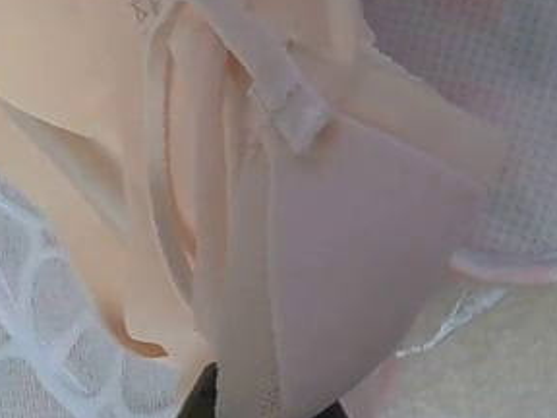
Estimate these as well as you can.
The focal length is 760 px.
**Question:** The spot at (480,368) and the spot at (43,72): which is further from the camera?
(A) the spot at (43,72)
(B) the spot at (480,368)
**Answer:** B

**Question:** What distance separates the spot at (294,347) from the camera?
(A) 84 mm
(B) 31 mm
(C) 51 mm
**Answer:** A

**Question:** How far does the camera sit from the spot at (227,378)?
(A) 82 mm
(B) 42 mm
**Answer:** A

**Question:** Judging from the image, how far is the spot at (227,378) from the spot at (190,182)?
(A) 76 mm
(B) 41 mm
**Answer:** A

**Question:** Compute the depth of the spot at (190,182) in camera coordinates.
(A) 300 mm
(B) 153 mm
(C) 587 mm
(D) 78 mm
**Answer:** B

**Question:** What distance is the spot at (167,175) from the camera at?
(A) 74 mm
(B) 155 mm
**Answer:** B

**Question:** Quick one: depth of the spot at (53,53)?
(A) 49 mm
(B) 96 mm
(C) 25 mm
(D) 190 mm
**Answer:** D

